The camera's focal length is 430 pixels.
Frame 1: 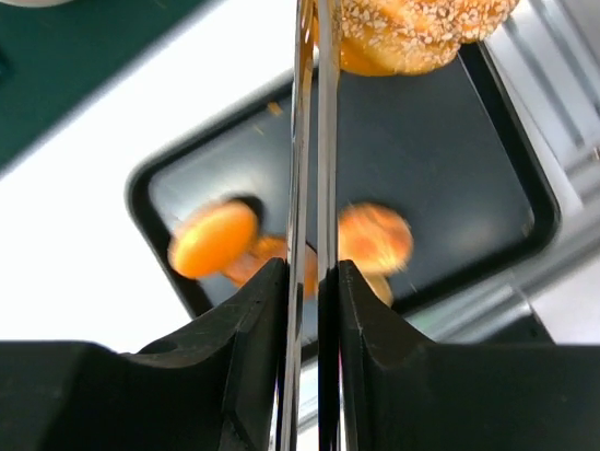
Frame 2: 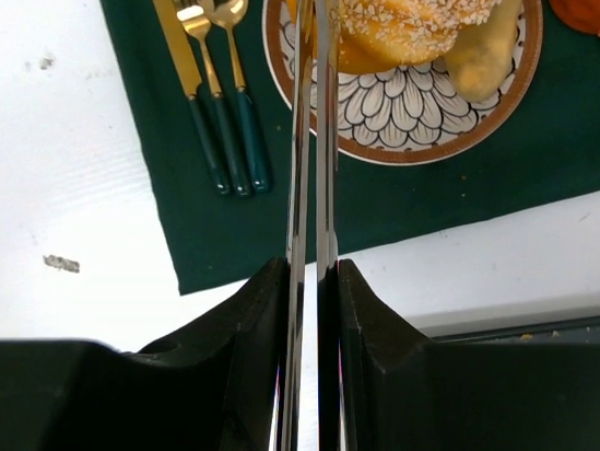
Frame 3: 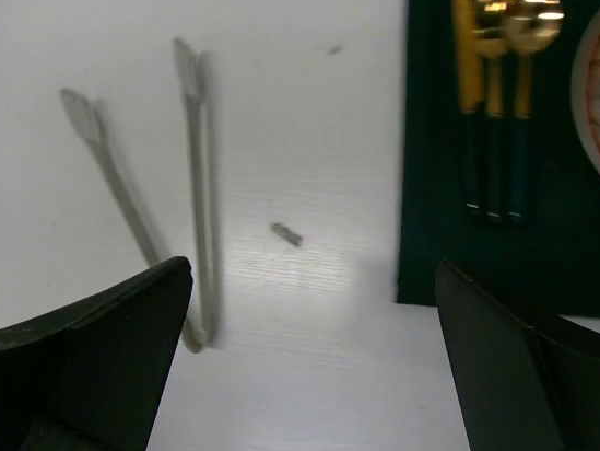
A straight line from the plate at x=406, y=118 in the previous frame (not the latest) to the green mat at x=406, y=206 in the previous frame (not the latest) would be 2.7 inches long.
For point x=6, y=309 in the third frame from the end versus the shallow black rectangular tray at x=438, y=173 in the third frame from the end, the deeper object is point x=6, y=309 in the third frame from the end.
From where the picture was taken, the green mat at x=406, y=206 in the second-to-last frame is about 13.6 inches away.
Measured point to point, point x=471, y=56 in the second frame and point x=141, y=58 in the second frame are 10.0 inches apart.
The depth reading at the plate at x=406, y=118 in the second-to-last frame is 13.1 inches.
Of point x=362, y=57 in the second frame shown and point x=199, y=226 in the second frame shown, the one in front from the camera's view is point x=362, y=57 in the second frame shown.
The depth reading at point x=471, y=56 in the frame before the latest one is 11.4 inches.
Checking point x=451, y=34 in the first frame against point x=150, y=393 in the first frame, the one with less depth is point x=150, y=393 in the first frame.
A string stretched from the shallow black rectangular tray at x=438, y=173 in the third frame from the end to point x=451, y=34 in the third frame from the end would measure 7.1 inches.
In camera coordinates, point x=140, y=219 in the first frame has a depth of 15.9 inches.
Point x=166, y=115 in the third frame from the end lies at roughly 15.7 inches from the camera.
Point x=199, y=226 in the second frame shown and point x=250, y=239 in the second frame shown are 1.7 inches apart.
